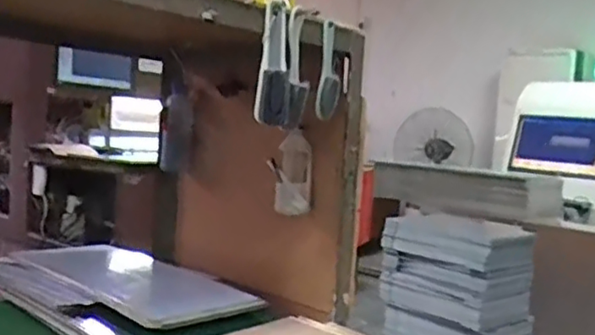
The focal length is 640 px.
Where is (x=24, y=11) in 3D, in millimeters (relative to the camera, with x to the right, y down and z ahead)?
(-660, -376, 1540)

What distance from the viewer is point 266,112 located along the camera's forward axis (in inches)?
40.62

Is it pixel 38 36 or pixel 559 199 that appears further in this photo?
pixel 559 199

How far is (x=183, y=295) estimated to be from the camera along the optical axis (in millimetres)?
1396

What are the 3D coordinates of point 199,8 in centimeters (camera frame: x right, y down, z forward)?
(-14.7, -23.8, 95.2)

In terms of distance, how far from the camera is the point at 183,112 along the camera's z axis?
60.85 inches

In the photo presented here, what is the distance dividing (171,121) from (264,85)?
0.590m

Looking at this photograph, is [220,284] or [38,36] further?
[38,36]

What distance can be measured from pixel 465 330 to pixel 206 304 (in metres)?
0.689

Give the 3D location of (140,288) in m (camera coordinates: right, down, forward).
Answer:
(-0.354, 0.272, 1.440)

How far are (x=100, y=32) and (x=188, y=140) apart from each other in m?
0.345

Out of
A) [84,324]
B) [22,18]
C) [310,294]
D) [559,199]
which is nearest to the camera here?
[84,324]

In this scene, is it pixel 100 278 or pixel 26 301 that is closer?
pixel 26 301

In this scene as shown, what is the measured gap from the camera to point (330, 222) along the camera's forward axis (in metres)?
1.238

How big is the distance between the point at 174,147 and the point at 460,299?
932mm

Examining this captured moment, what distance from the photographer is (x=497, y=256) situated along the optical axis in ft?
2.472

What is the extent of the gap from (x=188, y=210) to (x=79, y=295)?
39.8 centimetres

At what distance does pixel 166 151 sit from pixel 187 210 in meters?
0.158

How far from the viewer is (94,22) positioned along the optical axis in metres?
1.534

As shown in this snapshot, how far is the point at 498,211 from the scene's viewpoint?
6.033 ft

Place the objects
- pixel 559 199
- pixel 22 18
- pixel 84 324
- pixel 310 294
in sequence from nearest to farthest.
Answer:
pixel 84 324
pixel 310 294
pixel 22 18
pixel 559 199

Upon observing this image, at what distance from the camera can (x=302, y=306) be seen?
4.323ft

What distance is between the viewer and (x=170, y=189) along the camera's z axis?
1.589 m
